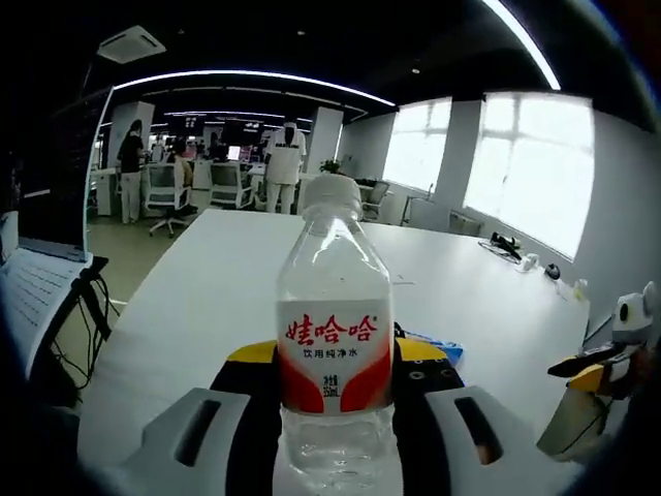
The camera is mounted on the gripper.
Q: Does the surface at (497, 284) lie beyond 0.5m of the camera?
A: yes
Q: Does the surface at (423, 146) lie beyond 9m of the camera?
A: no
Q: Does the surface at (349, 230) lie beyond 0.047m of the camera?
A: yes
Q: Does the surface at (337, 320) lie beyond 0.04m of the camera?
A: yes
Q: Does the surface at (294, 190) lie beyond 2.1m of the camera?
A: yes
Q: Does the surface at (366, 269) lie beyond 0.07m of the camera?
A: yes
